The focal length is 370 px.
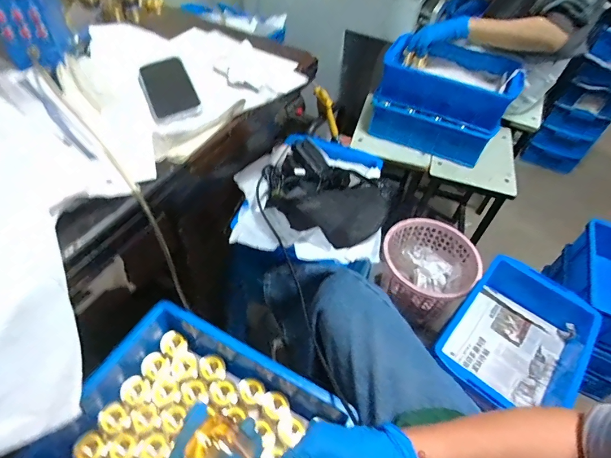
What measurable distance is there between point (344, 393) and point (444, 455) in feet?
0.633

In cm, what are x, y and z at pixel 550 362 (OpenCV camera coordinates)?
(52.5, 28.8, 79.1)

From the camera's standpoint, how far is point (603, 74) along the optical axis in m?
1.313

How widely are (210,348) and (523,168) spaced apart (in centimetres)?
174.7

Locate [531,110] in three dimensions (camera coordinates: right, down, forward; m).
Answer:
(0.726, -0.380, 1.184)

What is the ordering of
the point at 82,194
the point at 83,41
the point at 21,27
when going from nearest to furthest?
the point at 82,194
the point at 21,27
the point at 83,41

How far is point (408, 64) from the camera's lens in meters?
0.983

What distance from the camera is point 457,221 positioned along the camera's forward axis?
1.549 meters

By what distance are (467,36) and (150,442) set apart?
1.143m

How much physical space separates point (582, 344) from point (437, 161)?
21.56 inches

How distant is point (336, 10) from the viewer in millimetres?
1271

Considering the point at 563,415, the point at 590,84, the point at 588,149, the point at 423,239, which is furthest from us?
the point at 588,149

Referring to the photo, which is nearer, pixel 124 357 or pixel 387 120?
pixel 124 357

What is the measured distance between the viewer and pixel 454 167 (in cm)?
101.5

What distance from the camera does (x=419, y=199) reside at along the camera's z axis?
1.526m

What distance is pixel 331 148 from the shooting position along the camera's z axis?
2.965 feet

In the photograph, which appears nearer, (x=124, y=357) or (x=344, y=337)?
(x=344, y=337)

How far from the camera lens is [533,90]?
1.124 metres

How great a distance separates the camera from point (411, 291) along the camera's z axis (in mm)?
1011

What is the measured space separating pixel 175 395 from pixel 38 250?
0.991 ft

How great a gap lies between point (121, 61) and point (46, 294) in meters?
0.450

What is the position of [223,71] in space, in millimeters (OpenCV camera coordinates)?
(-143, -275, 642)

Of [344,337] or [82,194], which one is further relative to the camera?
[344,337]
